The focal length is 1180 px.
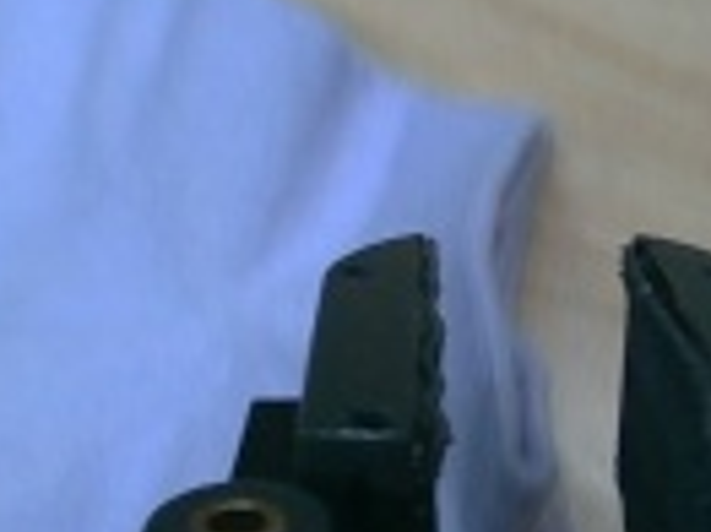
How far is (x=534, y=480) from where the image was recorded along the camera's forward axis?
12.8cm

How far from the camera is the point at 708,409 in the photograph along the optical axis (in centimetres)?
7.7

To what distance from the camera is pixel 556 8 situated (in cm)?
17.6

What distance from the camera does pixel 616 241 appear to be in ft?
0.510

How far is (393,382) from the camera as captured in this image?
0.077 meters

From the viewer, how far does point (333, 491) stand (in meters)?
0.072

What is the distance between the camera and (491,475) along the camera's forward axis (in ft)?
0.422

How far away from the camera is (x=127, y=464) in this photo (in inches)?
5.46

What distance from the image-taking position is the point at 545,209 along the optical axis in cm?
16.0

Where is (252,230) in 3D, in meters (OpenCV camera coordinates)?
(-0.013, -0.005, 0.154)
